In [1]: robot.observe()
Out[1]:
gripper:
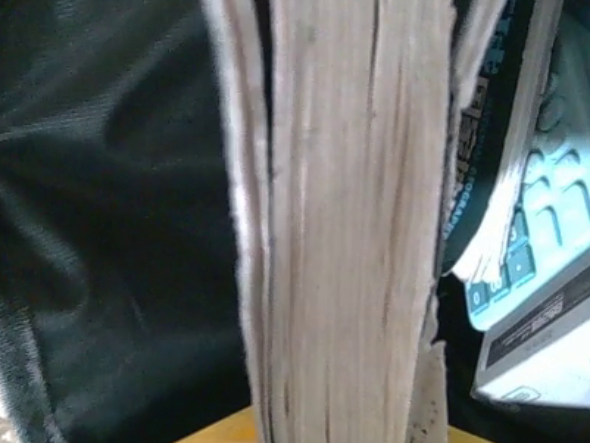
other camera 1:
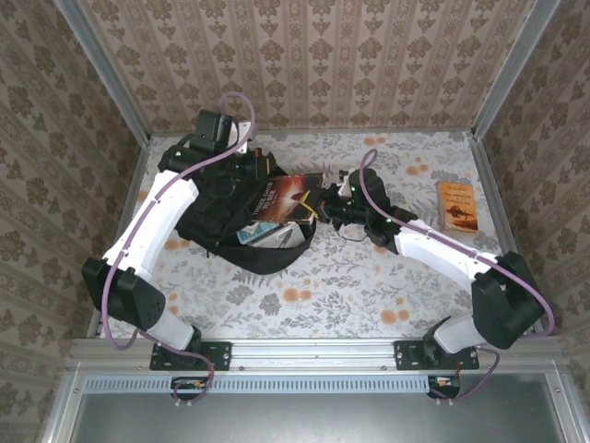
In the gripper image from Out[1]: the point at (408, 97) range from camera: 5.2 cm.
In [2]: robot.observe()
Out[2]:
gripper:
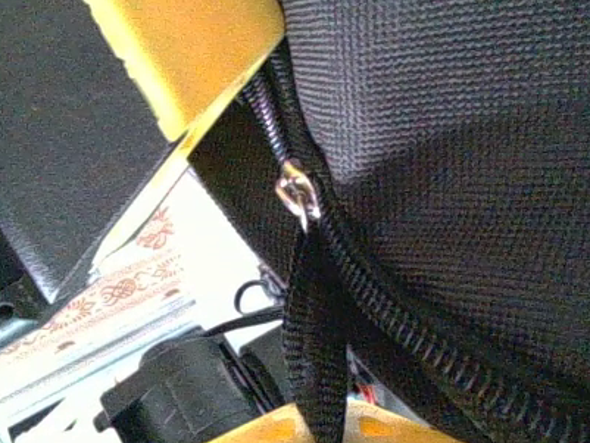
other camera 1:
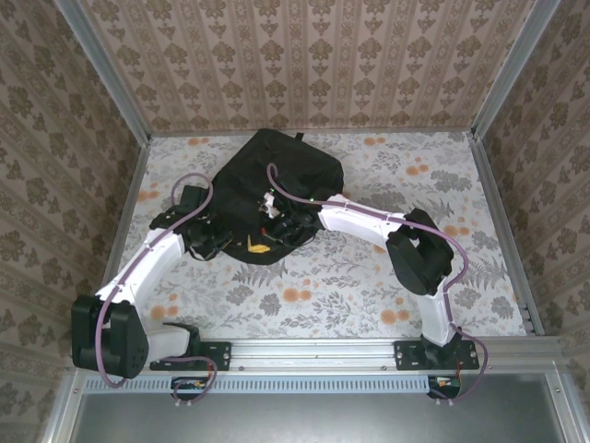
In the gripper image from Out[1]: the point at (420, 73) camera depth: 5.2 cm.
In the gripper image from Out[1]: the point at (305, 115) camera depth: 5.1 cm.
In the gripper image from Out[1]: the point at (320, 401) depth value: 5.5 cm.
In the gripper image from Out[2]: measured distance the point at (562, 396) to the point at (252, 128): 8.0 cm.
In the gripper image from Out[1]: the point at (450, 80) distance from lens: 5.4 cm.
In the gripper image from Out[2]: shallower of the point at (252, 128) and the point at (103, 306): The point at (252, 128).
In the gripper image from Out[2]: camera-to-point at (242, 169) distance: 12.6 cm.
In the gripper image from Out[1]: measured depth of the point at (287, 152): 5.2 cm.
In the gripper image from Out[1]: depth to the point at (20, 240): 15.3 cm.
